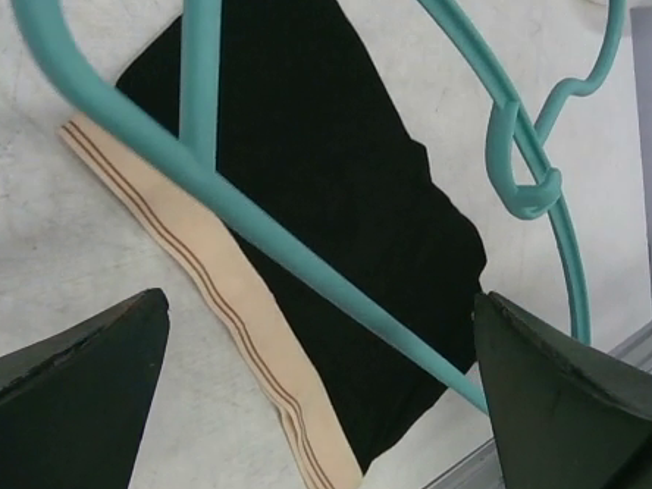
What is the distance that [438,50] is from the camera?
452 millimetres

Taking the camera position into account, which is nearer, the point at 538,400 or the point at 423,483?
the point at 538,400

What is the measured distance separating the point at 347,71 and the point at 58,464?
0.325m

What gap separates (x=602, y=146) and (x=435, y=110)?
0.292 metres

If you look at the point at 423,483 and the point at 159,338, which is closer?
the point at 159,338

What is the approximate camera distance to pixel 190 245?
318 millimetres

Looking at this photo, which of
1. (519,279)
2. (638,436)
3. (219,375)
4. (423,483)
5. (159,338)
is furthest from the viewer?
(519,279)

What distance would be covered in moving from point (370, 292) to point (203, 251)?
13.0 cm

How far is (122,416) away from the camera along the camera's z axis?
12.1 cm

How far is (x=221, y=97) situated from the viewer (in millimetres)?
326

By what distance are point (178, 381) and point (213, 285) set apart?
5.5 centimetres

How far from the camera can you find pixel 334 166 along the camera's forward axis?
1.242ft

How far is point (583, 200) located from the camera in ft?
1.993

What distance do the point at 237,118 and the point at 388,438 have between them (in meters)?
0.249

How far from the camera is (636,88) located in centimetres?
69.3

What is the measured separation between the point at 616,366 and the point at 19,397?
9.3 cm

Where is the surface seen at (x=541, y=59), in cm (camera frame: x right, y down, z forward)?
(20.9, -18.0, 55.0)

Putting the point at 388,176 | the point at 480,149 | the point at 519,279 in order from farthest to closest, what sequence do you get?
the point at 519,279 > the point at 480,149 > the point at 388,176

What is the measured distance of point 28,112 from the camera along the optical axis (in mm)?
267

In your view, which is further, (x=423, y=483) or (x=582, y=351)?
(x=423, y=483)

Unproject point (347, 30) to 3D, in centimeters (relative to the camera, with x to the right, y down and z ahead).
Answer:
(1.4, -13.8, 36.8)

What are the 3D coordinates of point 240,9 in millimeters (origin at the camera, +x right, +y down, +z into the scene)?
(-49, -134, 327)

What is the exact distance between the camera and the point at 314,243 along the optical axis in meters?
0.371
